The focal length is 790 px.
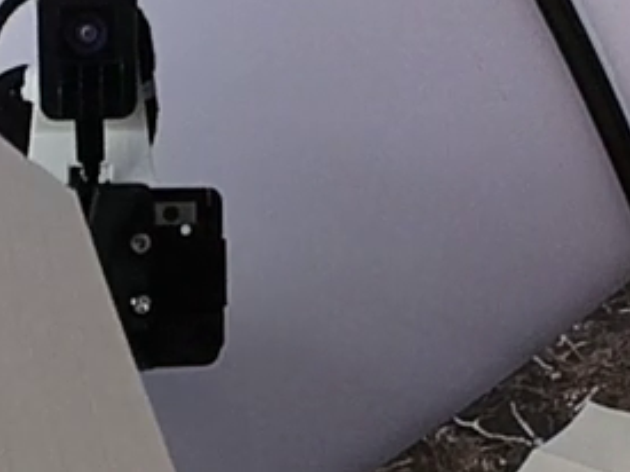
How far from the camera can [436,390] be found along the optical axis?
0.893 m

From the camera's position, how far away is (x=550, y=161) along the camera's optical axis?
36.17 inches

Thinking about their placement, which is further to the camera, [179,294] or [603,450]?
[603,450]

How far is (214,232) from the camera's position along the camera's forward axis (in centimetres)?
30.0

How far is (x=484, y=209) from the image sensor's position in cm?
89.4

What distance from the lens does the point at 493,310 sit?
90.7 cm

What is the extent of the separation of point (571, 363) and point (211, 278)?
0.639m

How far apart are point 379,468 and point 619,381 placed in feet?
0.906

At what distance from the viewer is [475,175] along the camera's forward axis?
0.888 metres

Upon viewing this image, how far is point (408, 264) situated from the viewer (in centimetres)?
87.1

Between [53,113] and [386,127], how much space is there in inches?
23.97

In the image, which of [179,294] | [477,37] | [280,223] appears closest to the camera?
[179,294]

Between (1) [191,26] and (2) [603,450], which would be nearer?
(2) [603,450]

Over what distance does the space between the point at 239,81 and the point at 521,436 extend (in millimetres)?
463

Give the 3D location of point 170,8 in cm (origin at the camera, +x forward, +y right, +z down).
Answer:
(77.2, -14.5, -23.4)

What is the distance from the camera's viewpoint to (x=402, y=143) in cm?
85.8

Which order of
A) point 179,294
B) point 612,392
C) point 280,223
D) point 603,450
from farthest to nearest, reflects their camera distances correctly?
point 280,223 → point 612,392 → point 603,450 → point 179,294

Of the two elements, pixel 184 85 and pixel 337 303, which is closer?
pixel 184 85

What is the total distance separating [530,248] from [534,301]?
0.064 metres

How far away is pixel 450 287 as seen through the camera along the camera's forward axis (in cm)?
88.8

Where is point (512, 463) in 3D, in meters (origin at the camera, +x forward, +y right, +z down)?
(0.728, 0.194, 0.219)

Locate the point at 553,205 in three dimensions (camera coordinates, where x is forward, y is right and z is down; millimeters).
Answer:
(923, 289, -38)

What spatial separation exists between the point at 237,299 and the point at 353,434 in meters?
0.209
